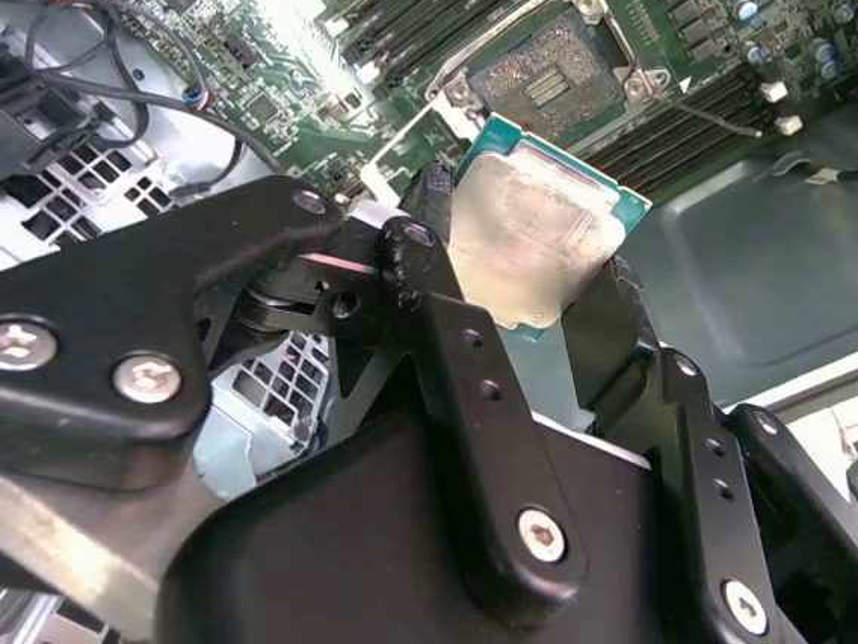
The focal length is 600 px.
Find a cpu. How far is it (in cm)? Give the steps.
Position in the image: (532, 229)
Edge pixels: (452, 191), (594, 274)
Apparent size = √((594 - 452)² + (274 - 191)²) = 164 px
Actual size ≈ 4.2 cm
Distance from the camera = focal length · actual size / apparent size = 600 · 4.2 / 164 = 15.4 cm
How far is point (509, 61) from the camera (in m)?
0.281
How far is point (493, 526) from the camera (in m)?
0.060
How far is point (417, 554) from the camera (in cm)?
6.2
